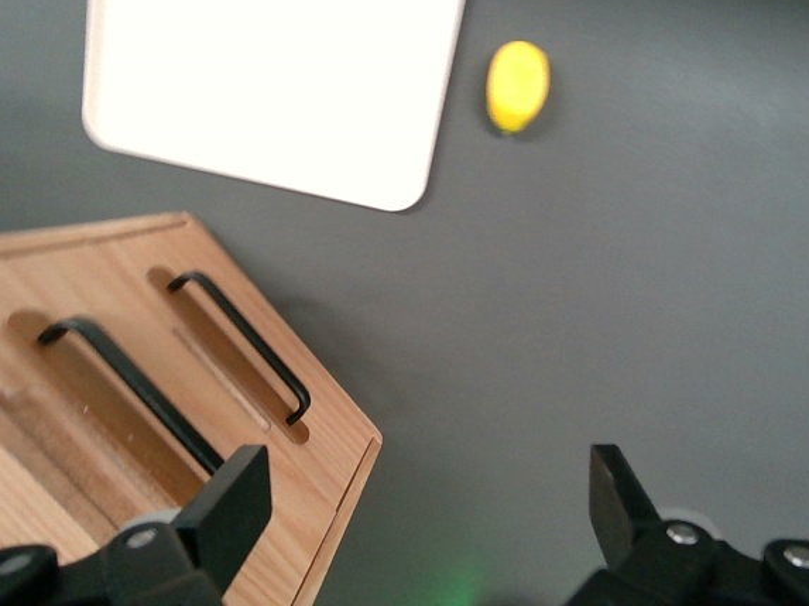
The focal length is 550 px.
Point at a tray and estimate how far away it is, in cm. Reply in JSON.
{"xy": [270, 62], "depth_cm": 56.2}
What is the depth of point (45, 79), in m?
0.587
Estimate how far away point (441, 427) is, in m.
0.633
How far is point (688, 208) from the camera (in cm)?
55.9
